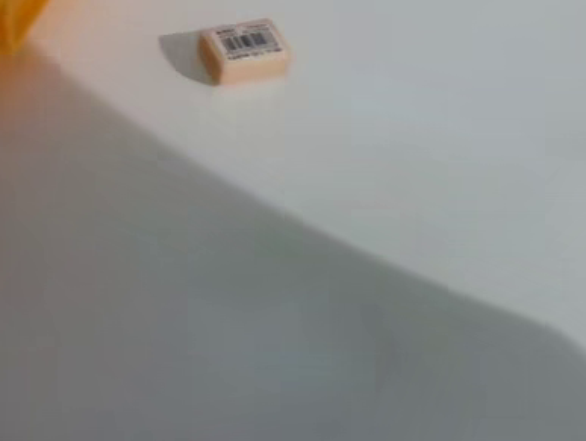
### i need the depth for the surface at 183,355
Roughly 11.5 in.

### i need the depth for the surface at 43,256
Roughly 11.8 in.

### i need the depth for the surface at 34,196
Roughly 12.3 in.

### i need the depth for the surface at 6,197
Roughly 12.2 in.

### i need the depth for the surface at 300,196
Roughly 13.5 in.

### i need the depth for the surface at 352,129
Roughly 14.5 in.

